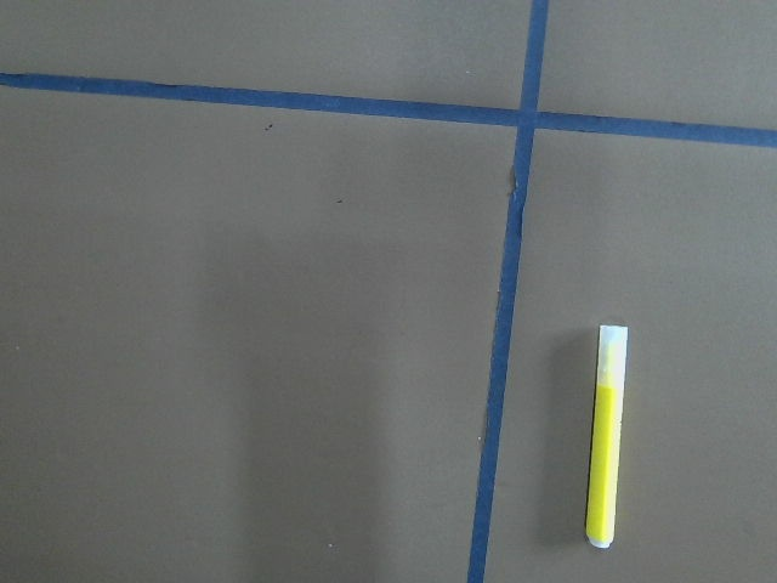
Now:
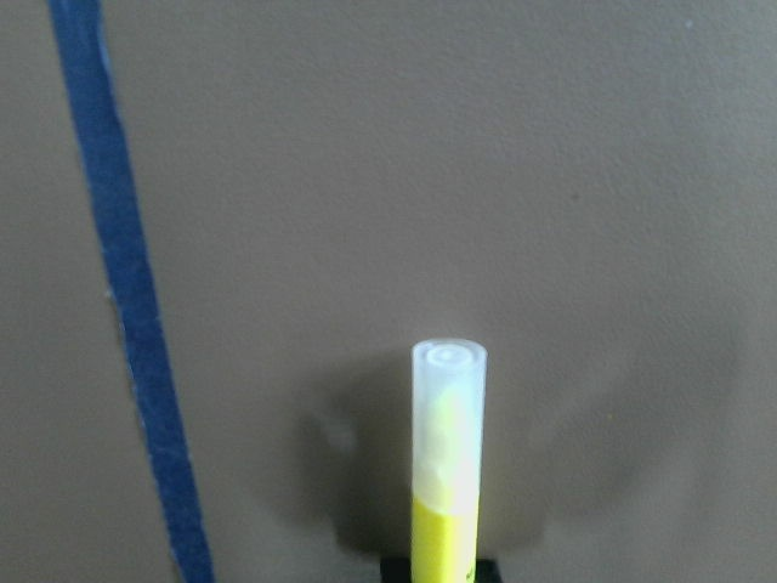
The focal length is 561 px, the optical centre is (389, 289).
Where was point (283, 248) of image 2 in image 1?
[562, 285]
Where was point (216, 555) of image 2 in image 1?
[502, 413]
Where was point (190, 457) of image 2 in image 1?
[505, 363]
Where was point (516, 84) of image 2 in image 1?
[652, 243]
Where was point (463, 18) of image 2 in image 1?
[637, 221]
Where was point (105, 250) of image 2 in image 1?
[498, 276]
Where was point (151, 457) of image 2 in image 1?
[489, 361]
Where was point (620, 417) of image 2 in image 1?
[682, 375]
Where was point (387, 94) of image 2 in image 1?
[609, 239]
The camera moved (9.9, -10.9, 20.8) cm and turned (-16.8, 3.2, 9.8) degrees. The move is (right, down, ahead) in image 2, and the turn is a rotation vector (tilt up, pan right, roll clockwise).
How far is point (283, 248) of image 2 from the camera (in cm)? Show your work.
Same point in image 1: (562, 285)
Lens distortion: small
Corrected for the turn = (562, 285) rotated by (16.8, -3.2, -9.8) degrees = (519, 89)
Shift in x = 519 - 283 = 236 px
Pixels from centre = 519 - 389 = 130 px
Depth = (focal length · move right - pixels from centre · move ahead) / shift = (561 · 9.9 - 130 · 20.8) / 236 = (5553.9 - 2704) / 236 = 2849.9 / 236 = 12.1 cm
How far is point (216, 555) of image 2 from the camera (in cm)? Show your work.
Same point in image 1: (502, 413)
Lens distortion: small
Corrected for the turn = (502, 413) rotated by (16.8, -3.2, -9.8) degrees = (473, 229)
Shift in y = 229 - 555 = -326 px
Pixels from centre = 229 - 289 = -60 px
Depth = (focal length · move down - pixels from centre · move ahead) / shift = (561 · (-10.9) - (-60) · 20.8) / (-326) = (-6114.9 - (-1248)) / (-326) = -4866.9 / (-326) = 14.9 cm
